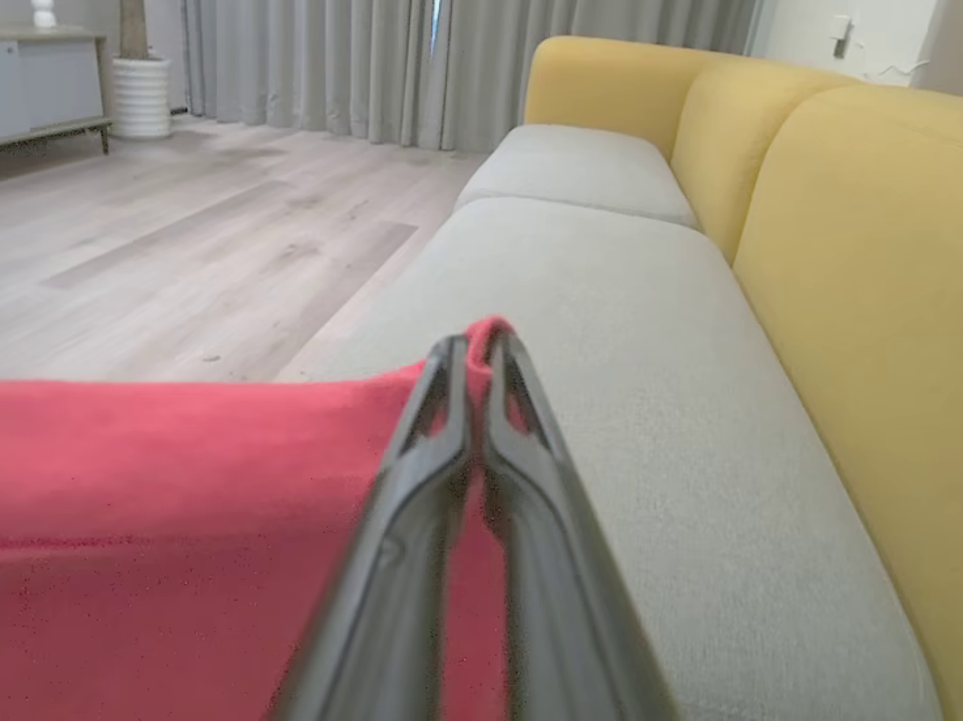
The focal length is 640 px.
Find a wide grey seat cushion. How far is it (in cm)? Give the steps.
Pixel: (535, 167)
Edge pixels: (482, 164), (676, 180)
Apparent size = √((676 - 482)² + (180 - 164)²) = 195 px
Real size ≈ 52.0 cm
Distance = focal length · real size / apparent size = 640 · 52.0 / 195 = 170.7 cm
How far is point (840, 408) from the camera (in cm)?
71.1
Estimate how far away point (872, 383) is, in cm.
65.7
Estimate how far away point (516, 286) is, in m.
0.875
